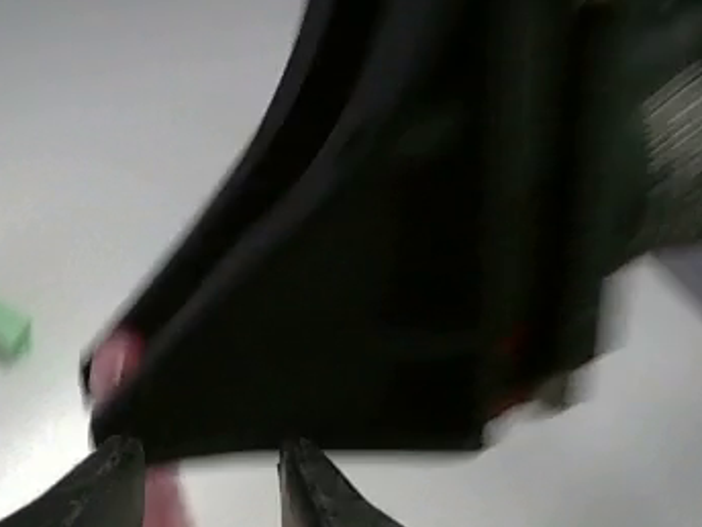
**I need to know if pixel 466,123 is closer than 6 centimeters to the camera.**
No.

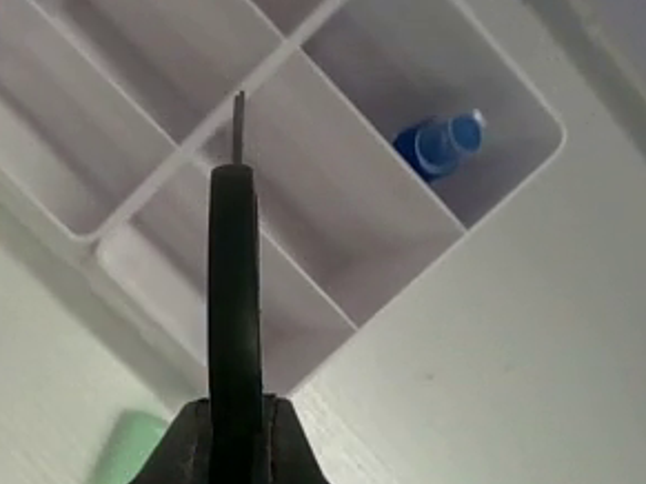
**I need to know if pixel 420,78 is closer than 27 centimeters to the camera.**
No.

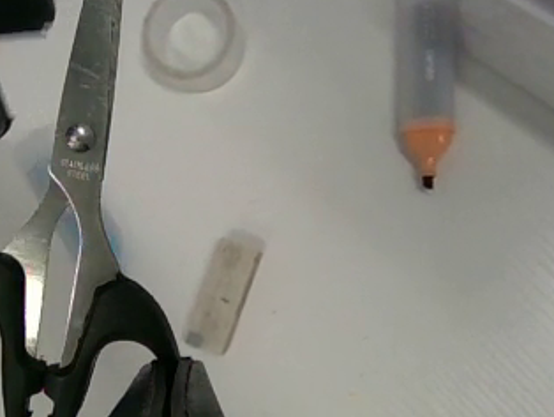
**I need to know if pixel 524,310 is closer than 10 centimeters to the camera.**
No.

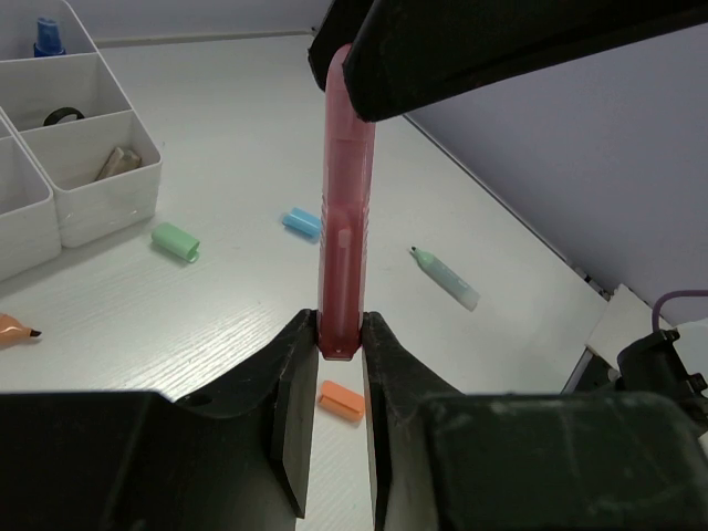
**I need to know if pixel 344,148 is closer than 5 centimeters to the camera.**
No.

